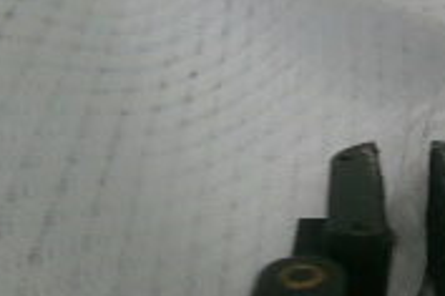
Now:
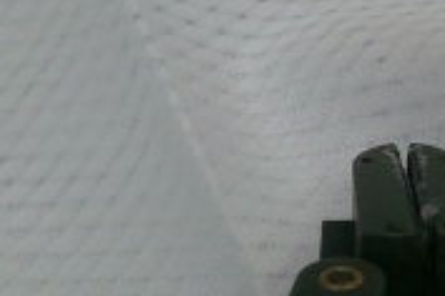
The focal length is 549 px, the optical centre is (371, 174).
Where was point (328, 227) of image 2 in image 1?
on the gripper
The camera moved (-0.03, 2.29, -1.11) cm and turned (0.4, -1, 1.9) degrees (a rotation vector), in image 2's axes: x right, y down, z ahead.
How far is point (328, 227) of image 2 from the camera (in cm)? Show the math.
Same point in image 1: it moves with the camera, so can't triangulate
Depth by eye ≈ 8.9 cm
